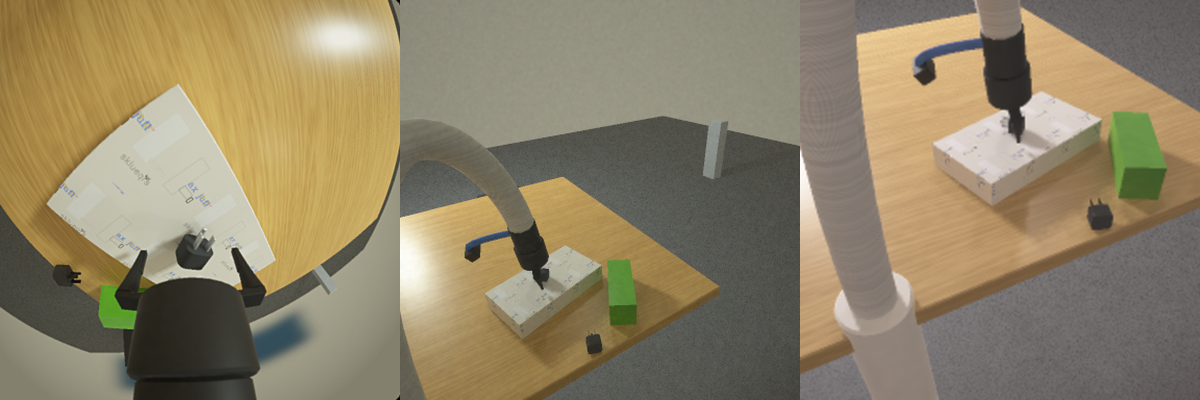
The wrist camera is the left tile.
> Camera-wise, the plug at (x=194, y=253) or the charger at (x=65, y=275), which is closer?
the plug
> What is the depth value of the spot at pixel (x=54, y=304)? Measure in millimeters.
~1543 millimeters
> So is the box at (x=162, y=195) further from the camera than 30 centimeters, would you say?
nope
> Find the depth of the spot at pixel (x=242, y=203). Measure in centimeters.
~16.5 centimeters
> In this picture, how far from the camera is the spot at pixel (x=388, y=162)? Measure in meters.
~0.304 meters
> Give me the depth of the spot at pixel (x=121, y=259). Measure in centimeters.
~16.6 centimeters
